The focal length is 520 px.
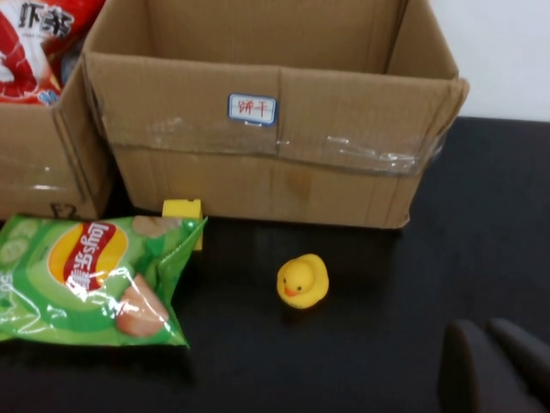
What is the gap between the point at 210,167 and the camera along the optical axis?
476mm

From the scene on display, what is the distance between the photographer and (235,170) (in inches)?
18.76

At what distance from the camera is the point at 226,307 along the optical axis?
47.2cm

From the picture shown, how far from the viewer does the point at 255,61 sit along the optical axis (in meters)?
0.589

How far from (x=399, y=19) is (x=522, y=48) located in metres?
0.181

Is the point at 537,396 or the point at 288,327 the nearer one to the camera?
the point at 537,396

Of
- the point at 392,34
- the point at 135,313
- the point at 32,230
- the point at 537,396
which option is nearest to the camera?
the point at 537,396

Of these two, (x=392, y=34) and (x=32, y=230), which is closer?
(x=32, y=230)

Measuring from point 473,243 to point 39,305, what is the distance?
404mm

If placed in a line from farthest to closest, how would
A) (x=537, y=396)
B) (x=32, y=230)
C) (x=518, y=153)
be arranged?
(x=518, y=153)
(x=32, y=230)
(x=537, y=396)

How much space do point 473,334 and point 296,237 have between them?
42.1 cm

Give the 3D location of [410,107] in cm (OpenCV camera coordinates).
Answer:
(10.4, -8.3, 39.7)

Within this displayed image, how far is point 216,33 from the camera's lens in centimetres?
56.7

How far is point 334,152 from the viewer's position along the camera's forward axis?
43.6cm

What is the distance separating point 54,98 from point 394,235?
0.368 m

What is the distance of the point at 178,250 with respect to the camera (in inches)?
17.85

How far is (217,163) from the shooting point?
47.0 centimetres

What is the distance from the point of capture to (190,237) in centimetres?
46.1

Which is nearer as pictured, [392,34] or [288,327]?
[288,327]

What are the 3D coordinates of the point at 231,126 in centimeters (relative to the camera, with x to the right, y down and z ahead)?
(-3.4, -7.5, 42.5)

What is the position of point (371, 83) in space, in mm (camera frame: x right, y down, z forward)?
(72, -99, 385)

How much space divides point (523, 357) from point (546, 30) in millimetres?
603

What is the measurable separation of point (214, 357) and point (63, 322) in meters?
0.124
